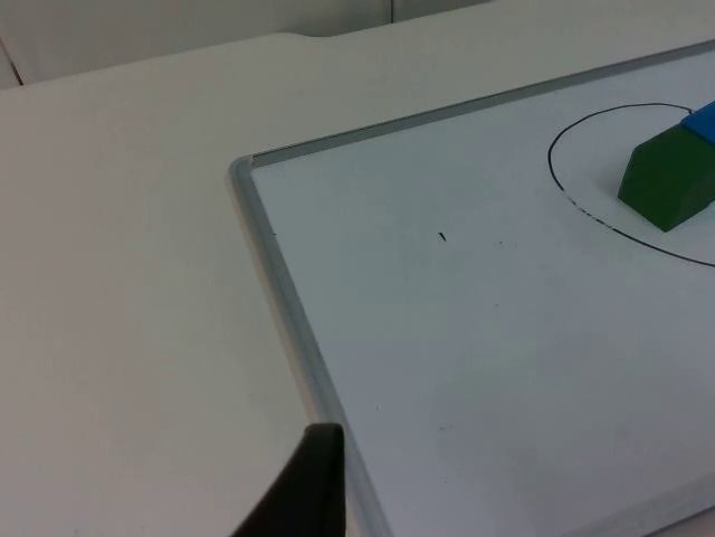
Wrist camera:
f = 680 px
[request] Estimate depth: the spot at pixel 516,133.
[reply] about 61.0cm
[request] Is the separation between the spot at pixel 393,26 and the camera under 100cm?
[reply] yes
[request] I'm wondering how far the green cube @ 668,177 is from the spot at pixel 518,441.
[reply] about 23.0cm
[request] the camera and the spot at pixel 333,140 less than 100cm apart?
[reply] yes
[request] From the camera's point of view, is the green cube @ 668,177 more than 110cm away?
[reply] no
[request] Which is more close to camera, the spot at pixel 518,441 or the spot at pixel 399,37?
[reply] the spot at pixel 518,441
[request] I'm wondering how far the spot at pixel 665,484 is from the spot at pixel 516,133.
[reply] about 32.9cm
